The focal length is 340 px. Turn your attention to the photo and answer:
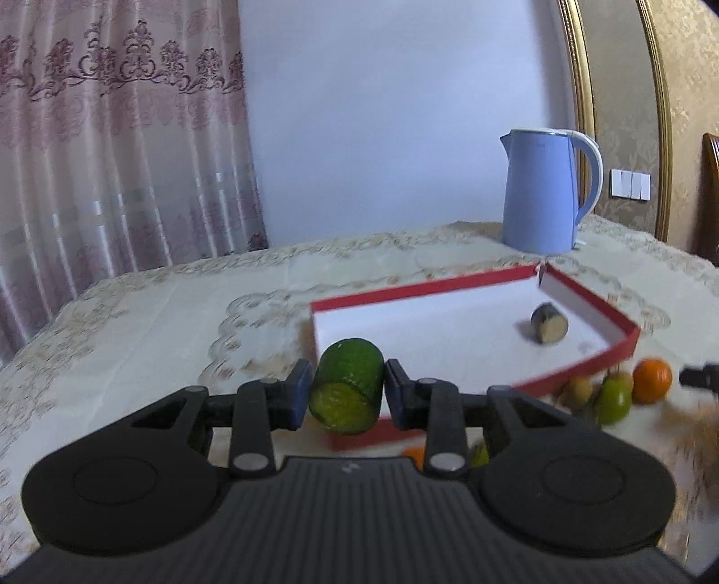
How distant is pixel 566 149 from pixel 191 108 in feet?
3.849

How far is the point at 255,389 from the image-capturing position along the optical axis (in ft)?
0.304

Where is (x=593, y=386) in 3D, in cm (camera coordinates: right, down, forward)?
(21.9, 9.1, 23.2)

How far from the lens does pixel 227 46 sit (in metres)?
1.055

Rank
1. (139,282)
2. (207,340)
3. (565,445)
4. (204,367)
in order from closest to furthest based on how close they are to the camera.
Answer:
(565,445), (204,367), (207,340), (139,282)

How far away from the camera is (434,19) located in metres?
0.877

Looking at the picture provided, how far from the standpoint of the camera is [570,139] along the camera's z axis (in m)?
0.468

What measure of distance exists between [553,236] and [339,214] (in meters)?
0.882

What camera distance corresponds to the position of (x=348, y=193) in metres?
1.243

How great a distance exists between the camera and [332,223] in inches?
51.46

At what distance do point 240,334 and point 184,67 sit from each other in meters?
1.131

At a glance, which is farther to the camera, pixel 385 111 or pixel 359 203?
pixel 359 203

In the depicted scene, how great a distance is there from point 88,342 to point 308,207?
103.4 cm

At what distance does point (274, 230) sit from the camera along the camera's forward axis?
4.538 ft

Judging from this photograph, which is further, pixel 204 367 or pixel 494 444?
pixel 204 367

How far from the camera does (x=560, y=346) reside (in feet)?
0.963

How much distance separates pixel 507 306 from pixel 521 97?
0.935 meters

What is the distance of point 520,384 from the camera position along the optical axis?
213mm

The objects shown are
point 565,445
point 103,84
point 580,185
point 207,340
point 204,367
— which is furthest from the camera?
point 580,185

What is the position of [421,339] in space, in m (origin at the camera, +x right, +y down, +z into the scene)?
(0.072, 0.056, 0.335)

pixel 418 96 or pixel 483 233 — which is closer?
pixel 483 233

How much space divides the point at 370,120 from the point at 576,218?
82.9cm

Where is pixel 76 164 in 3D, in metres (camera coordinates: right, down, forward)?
(-0.701, -0.308, 0.600)
